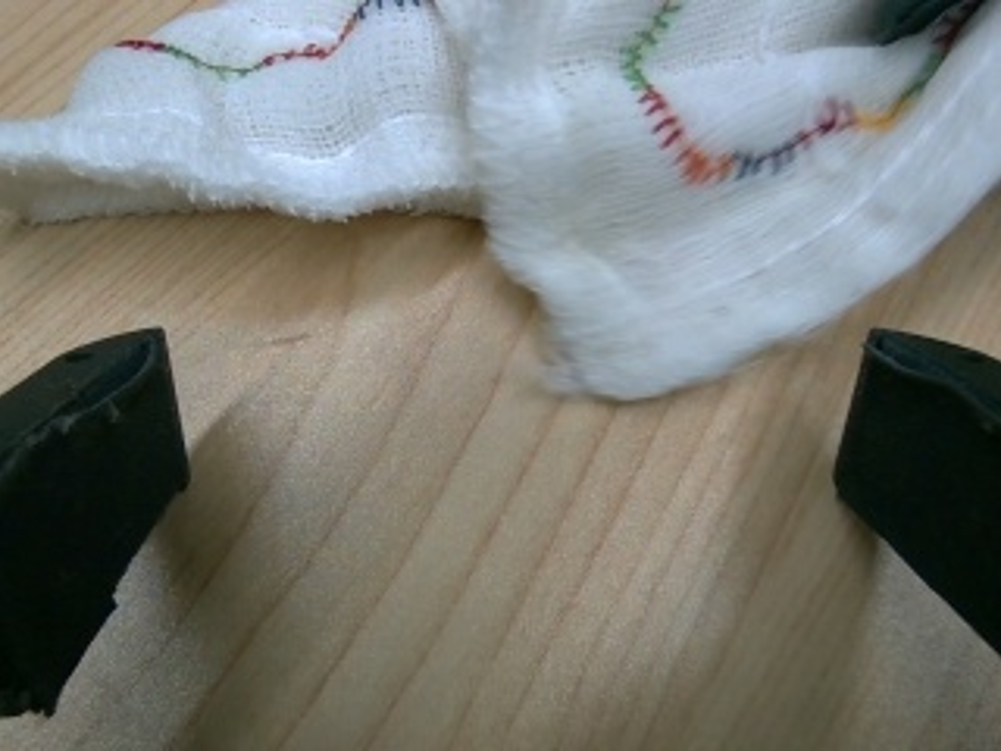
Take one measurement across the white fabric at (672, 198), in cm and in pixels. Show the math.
Actual span ≈ 7.0 cm
Endpoints: (486, 198), (980, 198)
Apparent span = 980 - 486 = 494 px
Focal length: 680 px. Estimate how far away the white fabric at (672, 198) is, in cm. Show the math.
Depth = focal length × actual span / apparent span = 680 × 7.0 / 494 = 9.6 cm
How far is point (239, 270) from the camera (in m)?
0.11
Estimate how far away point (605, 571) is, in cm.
9.1
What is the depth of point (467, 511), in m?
0.09
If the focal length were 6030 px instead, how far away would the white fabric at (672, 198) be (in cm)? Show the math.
Depth = focal length × actual span / apparent span = 6030 × 7.0 / 494 = 85.4 cm
